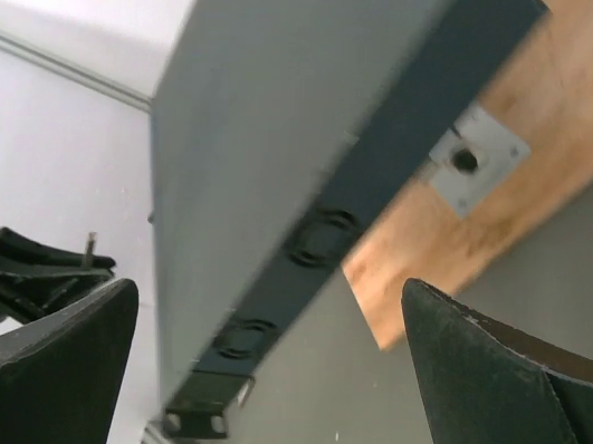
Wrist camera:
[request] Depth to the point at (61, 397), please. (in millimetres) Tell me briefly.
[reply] The camera sees the point at (61, 397) at a depth of 93 millimetres.
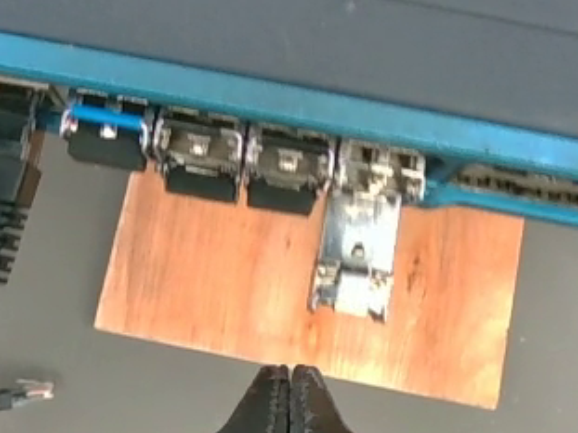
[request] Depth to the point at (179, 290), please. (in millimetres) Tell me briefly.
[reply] The camera sees the point at (179, 290) at a depth of 388 millimetres.
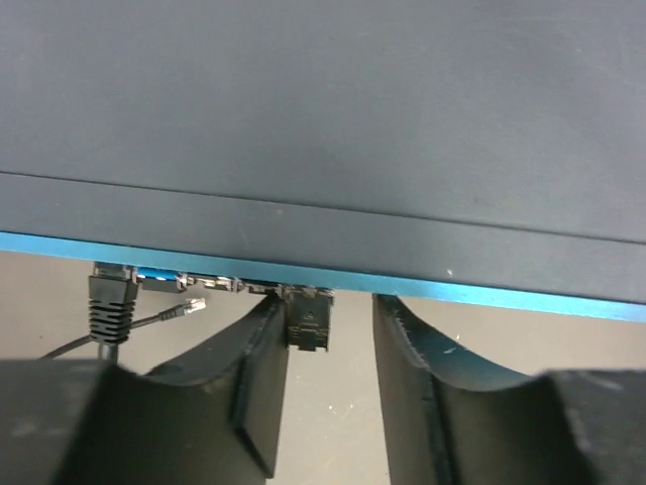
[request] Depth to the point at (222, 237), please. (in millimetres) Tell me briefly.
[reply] The camera sees the point at (222, 237) at a depth of 102 millimetres.
